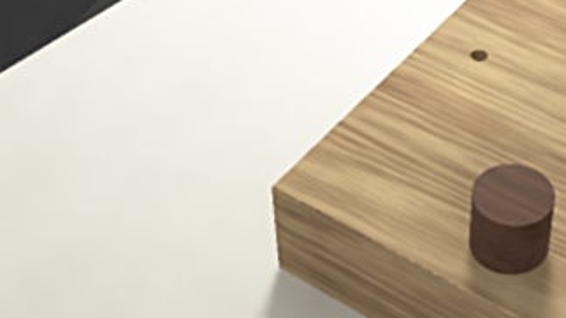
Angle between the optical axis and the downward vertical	44°
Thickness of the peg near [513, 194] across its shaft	30 mm
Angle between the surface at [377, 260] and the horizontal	90°
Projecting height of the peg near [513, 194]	27 mm
